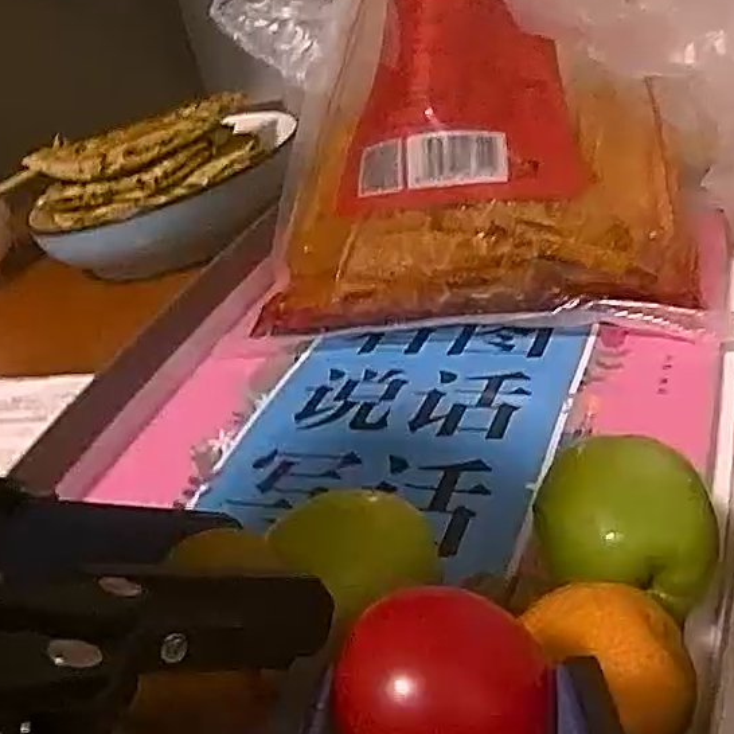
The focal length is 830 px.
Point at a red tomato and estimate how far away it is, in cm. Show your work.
Location: (440, 684)
Edge pixels: (334, 693), (551, 693)
Size in pixels = 551 - 334 = 217 px
True size ~ 3.0 cm
Distance = focal length * true size / size in pixels = 830 * 3.0 / 217 = 11.5 cm
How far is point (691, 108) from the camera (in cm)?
28.1
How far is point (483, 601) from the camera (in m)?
0.12
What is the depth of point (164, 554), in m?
0.16
